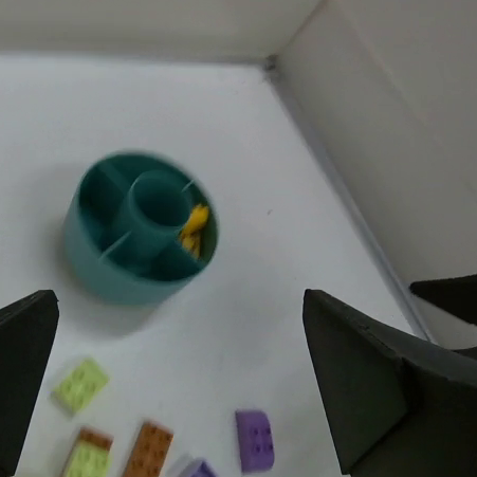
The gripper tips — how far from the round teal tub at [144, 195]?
around 27.7 centimeters
